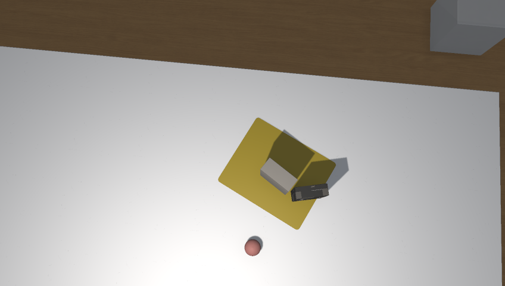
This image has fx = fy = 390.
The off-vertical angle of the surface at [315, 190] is 90°.
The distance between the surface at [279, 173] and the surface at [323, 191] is 133 millimetres.
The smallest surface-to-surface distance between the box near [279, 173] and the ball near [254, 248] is 164 millimetres.
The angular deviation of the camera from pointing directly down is 11°.
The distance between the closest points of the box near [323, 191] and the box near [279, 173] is 6 millimetres.
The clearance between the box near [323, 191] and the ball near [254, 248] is 160 millimetres.
